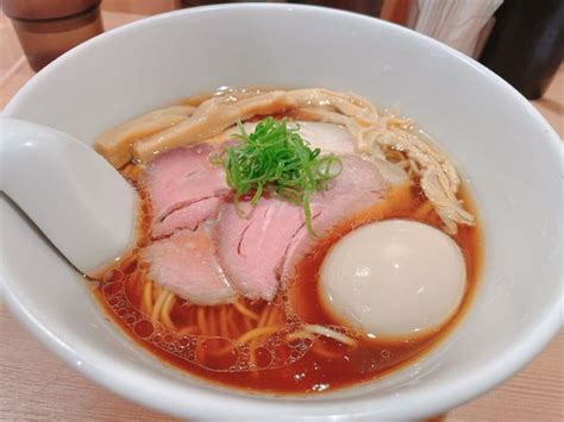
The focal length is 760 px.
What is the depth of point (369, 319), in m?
0.25
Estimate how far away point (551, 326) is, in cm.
20.9
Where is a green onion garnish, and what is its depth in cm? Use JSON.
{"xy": [277, 165], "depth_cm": 27.5}
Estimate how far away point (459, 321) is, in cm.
25.2
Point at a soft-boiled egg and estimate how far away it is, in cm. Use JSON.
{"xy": [394, 278], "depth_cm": 25.5}
